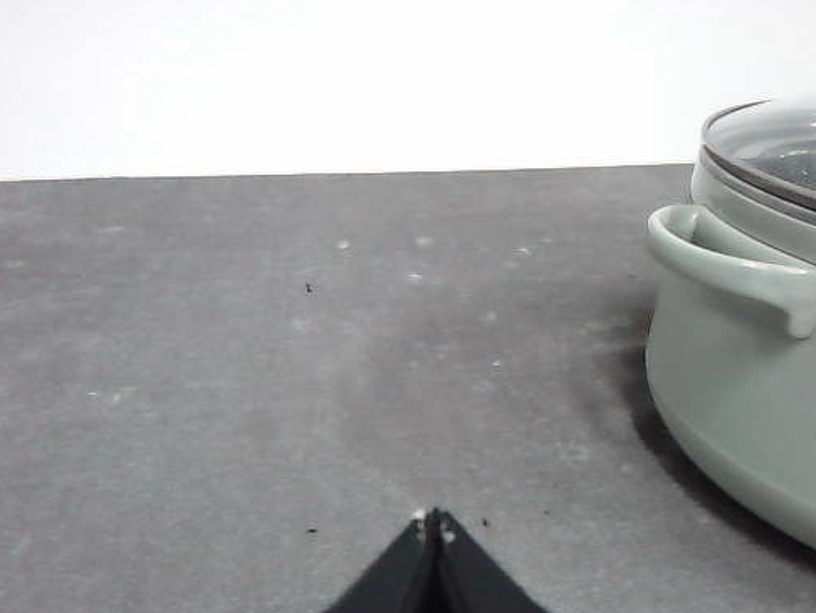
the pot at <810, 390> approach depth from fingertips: 12.4 cm
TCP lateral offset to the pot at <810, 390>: right: 13.0 cm
